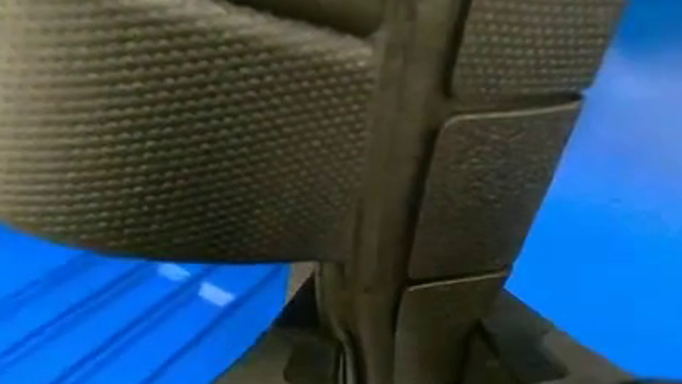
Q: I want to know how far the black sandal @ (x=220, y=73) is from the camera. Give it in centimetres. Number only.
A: 5.1
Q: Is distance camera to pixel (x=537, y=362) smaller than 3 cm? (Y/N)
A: N.
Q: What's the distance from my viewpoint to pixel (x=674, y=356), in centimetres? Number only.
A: 26.8
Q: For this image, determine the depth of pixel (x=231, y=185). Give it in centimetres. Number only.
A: 5.8
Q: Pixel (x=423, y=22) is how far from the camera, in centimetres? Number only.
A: 5.4
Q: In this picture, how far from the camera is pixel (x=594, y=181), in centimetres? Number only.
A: 25.5
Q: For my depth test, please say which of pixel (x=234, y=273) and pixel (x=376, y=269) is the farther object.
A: pixel (x=234, y=273)
